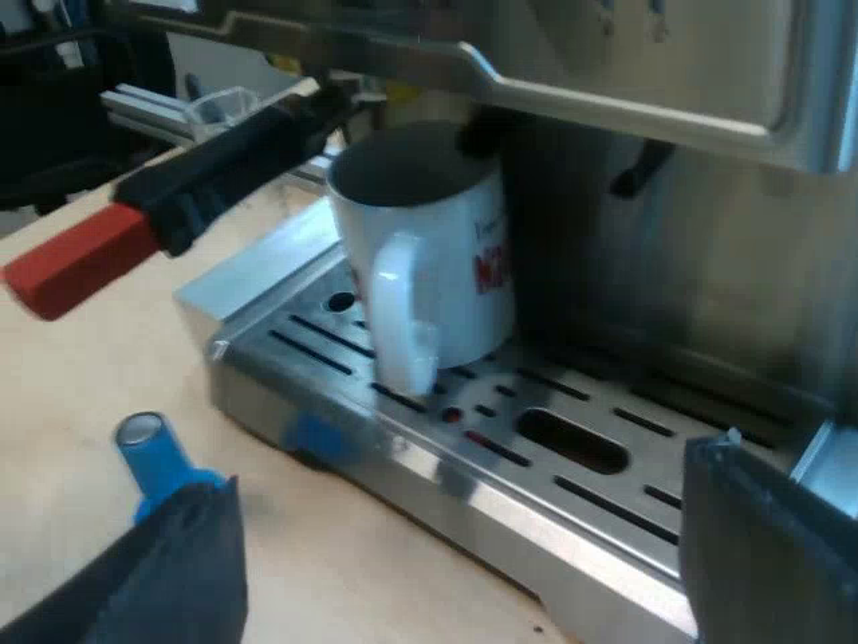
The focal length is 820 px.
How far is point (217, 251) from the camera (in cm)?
63.4
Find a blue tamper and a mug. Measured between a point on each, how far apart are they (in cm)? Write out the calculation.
Blue tamper: pixel (154, 463), depth ≈ 38.5 cm
Mug: pixel (429, 255), depth ≈ 36.0 cm
Gap across the image ≈ 16.0 cm
Depth gap = 38.5 - 36.0 = 2.5 cm
Distance = sqrt(gap across the image^2 + depth gap^2) = sqrt(16.0^2 + 2.5^2) = 16.2 cm
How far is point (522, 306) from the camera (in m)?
0.435
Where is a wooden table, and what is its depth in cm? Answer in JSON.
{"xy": [81, 389], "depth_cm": 52.8}
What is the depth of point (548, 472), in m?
0.346
